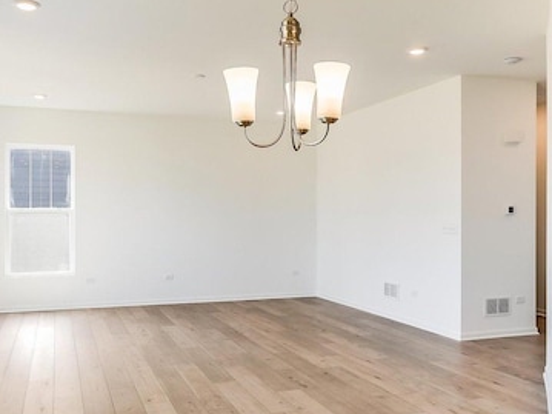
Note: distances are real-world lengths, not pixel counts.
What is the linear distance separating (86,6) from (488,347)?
4.60m

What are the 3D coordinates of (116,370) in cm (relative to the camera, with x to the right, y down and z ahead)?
(-133, 135, 433)

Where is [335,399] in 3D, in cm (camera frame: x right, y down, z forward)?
(41, 133, 373)

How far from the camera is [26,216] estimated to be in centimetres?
696

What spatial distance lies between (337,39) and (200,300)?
15.1ft

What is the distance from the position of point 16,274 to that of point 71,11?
447cm

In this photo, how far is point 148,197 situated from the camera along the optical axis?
7452mm

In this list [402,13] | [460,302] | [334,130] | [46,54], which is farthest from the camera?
[334,130]

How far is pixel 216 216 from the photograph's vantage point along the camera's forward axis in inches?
308

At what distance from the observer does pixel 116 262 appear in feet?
23.9

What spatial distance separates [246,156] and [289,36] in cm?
564

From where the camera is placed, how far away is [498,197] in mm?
5735

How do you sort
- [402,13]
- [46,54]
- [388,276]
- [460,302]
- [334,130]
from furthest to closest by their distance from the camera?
[334,130] → [388,276] → [460,302] → [46,54] → [402,13]

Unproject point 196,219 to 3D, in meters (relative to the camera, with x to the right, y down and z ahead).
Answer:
(-1.17, 0.18, 7.70)

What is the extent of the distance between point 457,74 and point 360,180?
209 centimetres

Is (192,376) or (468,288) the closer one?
(192,376)

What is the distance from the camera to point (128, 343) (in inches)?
206

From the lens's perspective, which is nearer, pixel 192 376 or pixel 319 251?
pixel 192 376

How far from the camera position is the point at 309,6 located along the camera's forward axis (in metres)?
3.64

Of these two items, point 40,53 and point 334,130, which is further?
point 334,130

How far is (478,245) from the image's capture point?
18.6 ft

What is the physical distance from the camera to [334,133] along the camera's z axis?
798 centimetres

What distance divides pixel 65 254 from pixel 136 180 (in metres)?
1.39
